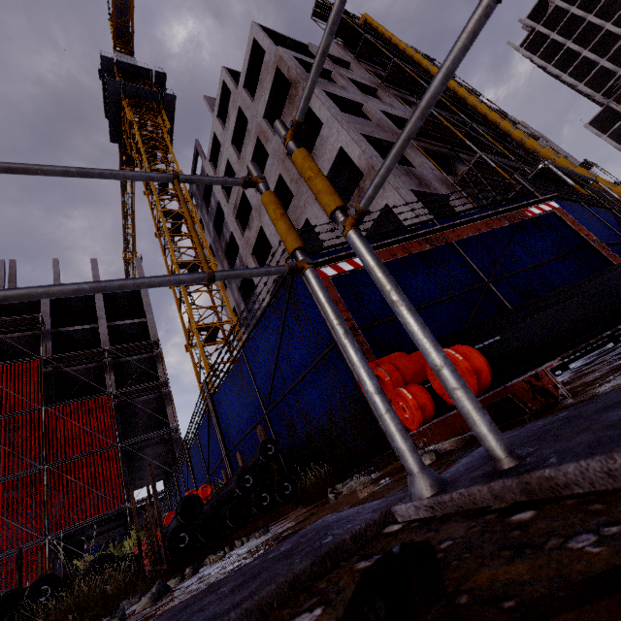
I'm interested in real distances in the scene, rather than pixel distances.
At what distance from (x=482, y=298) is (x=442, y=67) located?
3.35 metres

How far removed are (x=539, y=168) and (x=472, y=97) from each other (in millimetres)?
15135

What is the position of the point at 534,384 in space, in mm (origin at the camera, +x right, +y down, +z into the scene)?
(861, 286, 1195)

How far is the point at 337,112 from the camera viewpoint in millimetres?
14391

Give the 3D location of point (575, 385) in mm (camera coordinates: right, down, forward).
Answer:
(1359, 385, 1590)

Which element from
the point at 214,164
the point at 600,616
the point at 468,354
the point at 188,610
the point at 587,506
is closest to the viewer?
the point at 600,616

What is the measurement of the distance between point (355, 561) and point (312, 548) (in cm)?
19

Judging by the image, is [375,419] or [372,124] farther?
[372,124]

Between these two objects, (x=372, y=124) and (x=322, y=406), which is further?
(x=372, y=124)

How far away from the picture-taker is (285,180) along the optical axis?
18.2 metres

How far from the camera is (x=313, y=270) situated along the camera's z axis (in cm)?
112

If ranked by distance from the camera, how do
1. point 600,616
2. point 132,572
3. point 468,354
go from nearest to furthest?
point 600,616
point 468,354
point 132,572

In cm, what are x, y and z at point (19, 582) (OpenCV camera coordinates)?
(-309, 290, 330)

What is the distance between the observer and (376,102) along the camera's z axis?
61.4 ft

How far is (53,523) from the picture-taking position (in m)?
18.4

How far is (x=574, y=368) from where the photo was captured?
9.81 feet

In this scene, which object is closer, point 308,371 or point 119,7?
point 308,371

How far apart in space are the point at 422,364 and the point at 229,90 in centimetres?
3025

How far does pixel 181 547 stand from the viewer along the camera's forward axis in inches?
92.7

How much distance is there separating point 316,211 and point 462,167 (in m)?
8.83

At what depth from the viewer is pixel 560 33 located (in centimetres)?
6212

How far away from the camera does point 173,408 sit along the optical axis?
26562mm

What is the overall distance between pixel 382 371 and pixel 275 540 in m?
1.16
